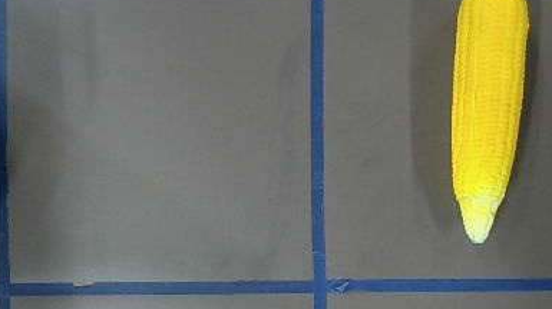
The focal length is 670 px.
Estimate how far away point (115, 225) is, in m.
0.51
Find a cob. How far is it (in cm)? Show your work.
Pixel: (492, 25)
Edge pixels: (452, 107), (520, 113)
Size in pixels = √((520 - 452)² + (113 - 107)²) = 68 px
Actual size ≈ 4.7 cm
Distance = focal length · actual size / size in pixels = 670 · 4.7 / 68 = 46.3 cm
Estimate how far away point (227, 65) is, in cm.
50.9
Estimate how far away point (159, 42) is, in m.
0.51
